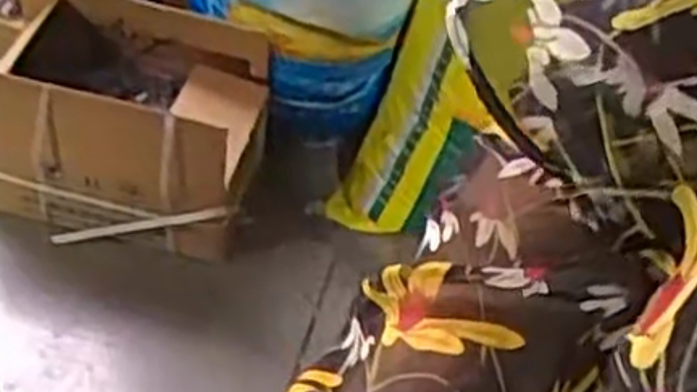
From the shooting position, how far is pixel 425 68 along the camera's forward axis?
55.90 inches

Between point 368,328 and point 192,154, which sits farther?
point 192,154

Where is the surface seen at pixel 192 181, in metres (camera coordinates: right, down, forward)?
(-0.207, -0.019, 1.392)

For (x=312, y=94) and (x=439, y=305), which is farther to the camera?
(x=312, y=94)

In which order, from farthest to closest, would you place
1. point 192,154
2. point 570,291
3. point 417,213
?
1. point 417,213
2. point 192,154
3. point 570,291

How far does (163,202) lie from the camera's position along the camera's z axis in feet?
4.647

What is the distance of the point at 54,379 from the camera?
1.335 metres

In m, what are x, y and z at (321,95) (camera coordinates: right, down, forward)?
(-0.039, -0.146, 1.537)

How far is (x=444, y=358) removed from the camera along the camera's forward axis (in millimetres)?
328

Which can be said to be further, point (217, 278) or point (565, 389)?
point (217, 278)

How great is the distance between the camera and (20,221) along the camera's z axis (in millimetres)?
1514

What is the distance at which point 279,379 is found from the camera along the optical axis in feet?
4.650

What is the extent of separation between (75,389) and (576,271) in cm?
111.5

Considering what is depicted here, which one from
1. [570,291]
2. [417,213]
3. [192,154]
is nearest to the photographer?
[570,291]

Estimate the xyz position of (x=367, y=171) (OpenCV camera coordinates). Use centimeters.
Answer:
(2.7, -3.5, 153.2)

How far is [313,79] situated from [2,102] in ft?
1.415

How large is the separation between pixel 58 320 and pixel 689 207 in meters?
1.253

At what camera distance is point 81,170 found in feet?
4.589

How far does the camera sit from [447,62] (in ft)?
4.540

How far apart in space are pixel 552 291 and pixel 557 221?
23 millimetres

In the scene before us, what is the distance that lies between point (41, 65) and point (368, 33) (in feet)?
1.686

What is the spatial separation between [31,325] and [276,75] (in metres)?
0.489

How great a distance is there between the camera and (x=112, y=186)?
4.603 feet
